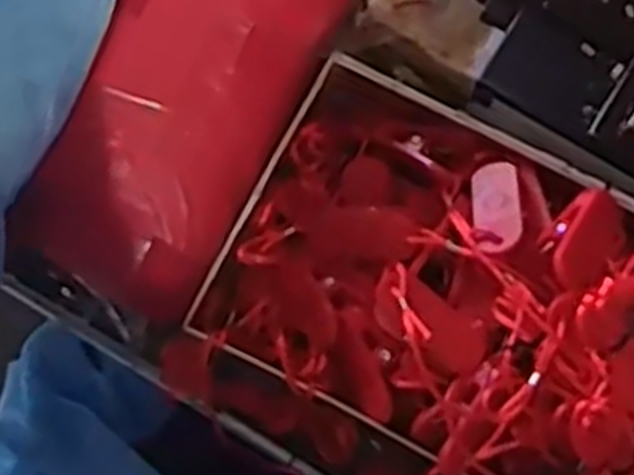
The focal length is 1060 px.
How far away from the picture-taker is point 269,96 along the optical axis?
0.466m

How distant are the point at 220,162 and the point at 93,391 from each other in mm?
235

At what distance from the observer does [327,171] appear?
18.44 inches

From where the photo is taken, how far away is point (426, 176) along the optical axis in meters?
0.461

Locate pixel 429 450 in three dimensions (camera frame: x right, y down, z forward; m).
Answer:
(0.045, 0.084, 0.417)

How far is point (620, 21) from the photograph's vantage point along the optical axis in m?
0.450

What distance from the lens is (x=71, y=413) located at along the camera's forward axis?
0.638 metres

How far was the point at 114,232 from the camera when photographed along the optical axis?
0.458 meters

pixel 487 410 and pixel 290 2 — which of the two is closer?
pixel 487 410

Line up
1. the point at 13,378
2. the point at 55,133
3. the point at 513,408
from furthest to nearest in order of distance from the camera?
the point at 13,378, the point at 55,133, the point at 513,408

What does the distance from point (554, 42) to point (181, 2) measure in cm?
16.3

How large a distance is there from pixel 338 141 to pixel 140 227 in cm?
9.5

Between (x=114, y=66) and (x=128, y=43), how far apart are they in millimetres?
12

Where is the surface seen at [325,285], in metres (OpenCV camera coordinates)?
(0.004, 0.020, 0.437)

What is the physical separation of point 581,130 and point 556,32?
0.045 m

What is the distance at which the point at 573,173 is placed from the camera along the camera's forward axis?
0.434 metres

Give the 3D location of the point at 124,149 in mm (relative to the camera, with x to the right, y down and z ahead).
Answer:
(-84, -38, 458)

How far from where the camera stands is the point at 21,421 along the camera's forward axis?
0.654 meters

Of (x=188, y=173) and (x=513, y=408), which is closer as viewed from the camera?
(x=513, y=408)

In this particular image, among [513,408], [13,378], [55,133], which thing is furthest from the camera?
[13,378]

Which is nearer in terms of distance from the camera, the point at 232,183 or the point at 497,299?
the point at 497,299

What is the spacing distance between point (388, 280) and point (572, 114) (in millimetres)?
108

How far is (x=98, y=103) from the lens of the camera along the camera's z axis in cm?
45.5
